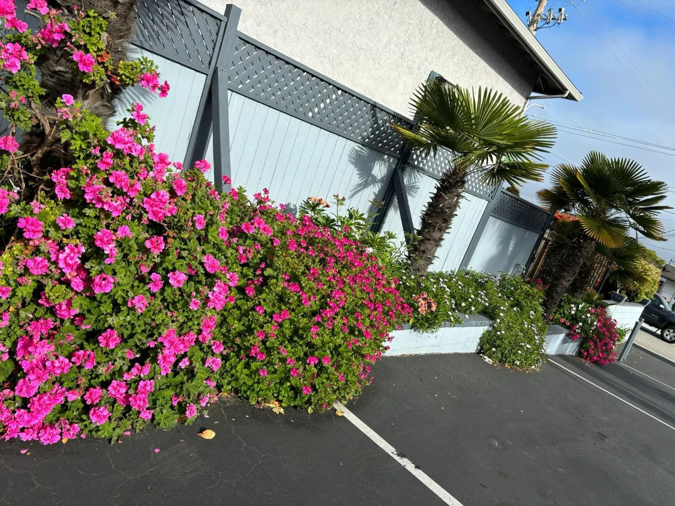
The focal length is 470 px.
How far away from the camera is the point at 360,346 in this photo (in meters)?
4.00

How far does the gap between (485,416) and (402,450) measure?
1.68 meters

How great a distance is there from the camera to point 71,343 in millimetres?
2689

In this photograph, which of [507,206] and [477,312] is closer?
[477,312]

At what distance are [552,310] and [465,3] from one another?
6160mm

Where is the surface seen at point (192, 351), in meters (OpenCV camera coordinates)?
(-0.95, 0.65, 3.06)

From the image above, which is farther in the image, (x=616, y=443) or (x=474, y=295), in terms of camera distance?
(x=474, y=295)

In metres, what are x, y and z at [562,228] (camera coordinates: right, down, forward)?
(5.57, -0.61, 11.51)

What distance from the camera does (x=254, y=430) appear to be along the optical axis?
3352 millimetres

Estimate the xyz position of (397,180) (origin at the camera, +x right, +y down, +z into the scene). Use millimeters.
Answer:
(870, -1055, 6723)

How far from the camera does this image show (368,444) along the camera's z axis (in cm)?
367

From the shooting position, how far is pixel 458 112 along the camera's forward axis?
5.82 meters

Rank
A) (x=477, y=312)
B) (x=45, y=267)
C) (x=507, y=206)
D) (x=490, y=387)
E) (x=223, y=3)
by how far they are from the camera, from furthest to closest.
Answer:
(x=507, y=206) > (x=477, y=312) > (x=490, y=387) > (x=223, y=3) > (x=45, y=267)

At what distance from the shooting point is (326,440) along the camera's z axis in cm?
353

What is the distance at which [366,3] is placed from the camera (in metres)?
6.45

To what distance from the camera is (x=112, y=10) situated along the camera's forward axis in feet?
9.94

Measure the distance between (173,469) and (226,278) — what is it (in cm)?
120

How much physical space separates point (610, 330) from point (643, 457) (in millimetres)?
5385

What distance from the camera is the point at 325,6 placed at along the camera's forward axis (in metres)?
5.99

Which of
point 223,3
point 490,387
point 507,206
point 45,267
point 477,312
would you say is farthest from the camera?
point 507,206

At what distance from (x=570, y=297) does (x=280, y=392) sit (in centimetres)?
893

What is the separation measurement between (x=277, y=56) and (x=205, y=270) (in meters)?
2.75

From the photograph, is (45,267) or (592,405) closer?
(45,267)
